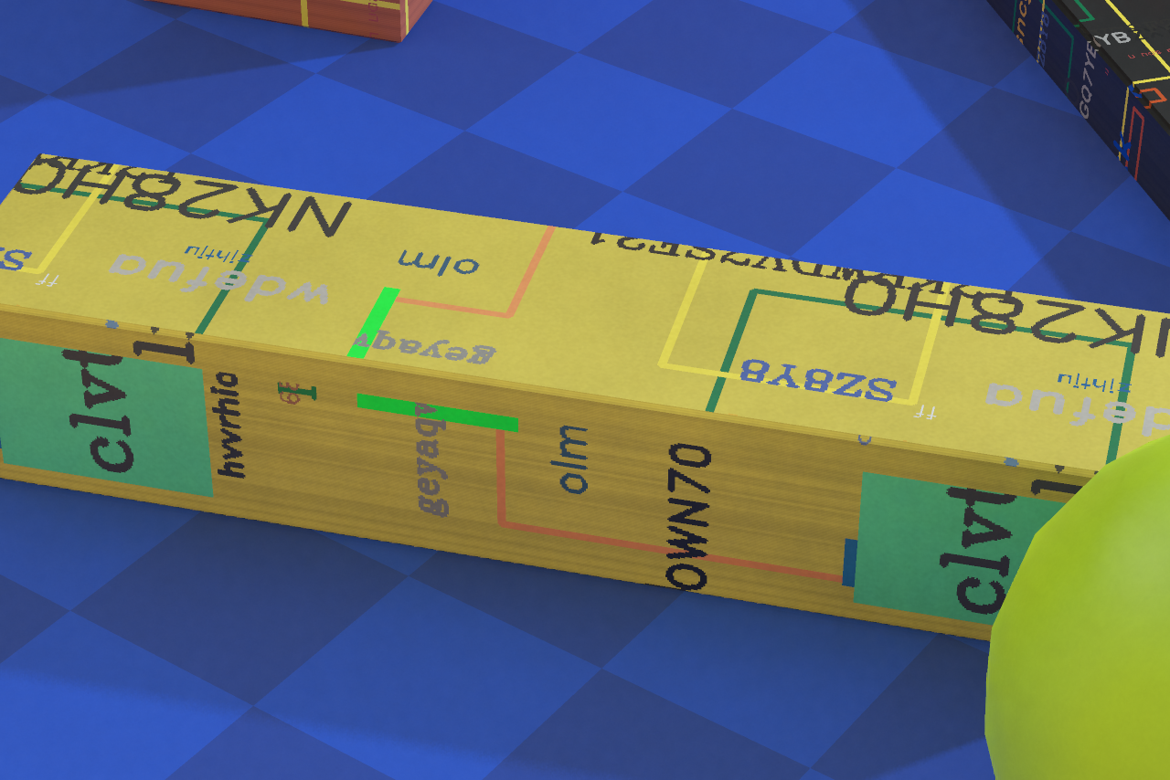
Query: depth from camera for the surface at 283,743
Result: 17.5 inches.
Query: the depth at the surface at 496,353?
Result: 18.2 inches.
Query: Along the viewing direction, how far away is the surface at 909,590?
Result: 18.1 inches.
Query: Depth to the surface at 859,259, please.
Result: 21.6 inches.
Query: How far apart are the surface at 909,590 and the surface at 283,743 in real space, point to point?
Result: 3.8 inches.
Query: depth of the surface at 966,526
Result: 17.8 inches.
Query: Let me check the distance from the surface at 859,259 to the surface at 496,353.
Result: 4.3 inches.
